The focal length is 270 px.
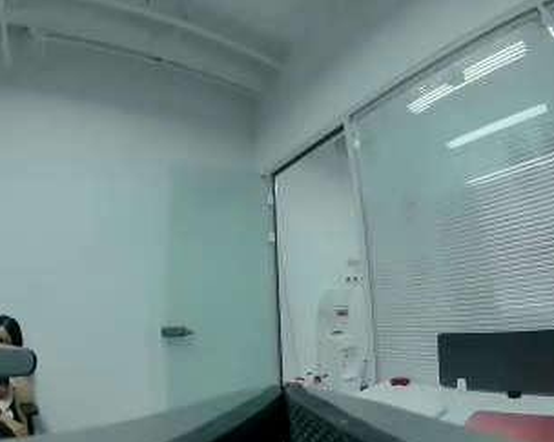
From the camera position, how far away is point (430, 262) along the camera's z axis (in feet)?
3.797

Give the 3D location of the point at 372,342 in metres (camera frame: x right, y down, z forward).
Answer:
(0.499, 0.632, 1.301)

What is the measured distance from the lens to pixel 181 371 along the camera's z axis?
1.689 m

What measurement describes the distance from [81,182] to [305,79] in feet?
6.158

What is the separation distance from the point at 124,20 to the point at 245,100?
1329 millimetres

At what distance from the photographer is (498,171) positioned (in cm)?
96.1

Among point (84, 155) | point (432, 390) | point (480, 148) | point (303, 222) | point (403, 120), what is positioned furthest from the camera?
point (303, 222)

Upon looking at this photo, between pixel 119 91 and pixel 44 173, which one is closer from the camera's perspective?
pixel 44 173

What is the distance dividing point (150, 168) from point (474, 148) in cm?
207.1

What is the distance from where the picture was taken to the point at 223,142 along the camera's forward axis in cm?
239.1

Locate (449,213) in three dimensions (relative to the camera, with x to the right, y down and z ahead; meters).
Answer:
(0.777, -0.045, 1.124)

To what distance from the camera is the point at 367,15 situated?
66.44 inches

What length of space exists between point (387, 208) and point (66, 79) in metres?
2.545

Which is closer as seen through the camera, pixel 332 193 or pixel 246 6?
pixel 246 6

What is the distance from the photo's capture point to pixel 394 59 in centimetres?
146.9

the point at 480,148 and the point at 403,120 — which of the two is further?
the point at 403,120

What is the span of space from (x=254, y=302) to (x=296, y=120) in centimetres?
147.1

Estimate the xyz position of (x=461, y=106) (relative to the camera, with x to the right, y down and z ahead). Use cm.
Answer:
(87.0, -56.6, 112.7)

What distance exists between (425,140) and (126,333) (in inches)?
83.67

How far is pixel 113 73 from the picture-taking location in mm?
2058

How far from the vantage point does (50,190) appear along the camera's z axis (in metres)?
1.596

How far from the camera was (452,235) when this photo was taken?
109.2cm

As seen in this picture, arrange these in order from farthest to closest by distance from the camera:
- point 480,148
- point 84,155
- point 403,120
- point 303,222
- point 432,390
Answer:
point 303,222 → point 84,155 → point 403,120 → point 480,148 → point 432,390
